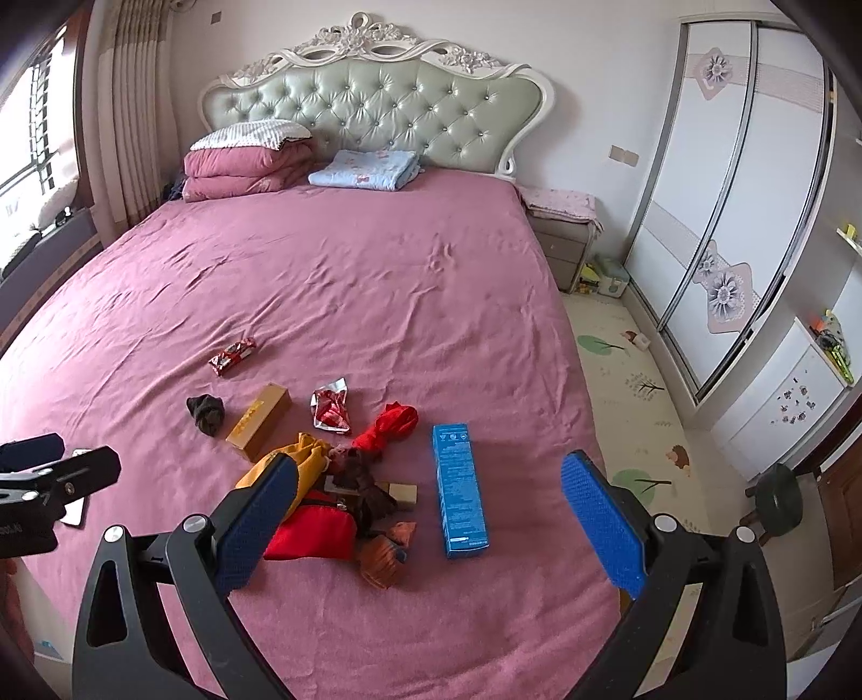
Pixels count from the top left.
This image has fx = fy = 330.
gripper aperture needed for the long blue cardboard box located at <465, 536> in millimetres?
48 mm
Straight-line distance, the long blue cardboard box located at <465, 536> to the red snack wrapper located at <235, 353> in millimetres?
491 mm
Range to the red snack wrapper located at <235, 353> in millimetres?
533 mm
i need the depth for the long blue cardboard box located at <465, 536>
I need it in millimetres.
333 mm
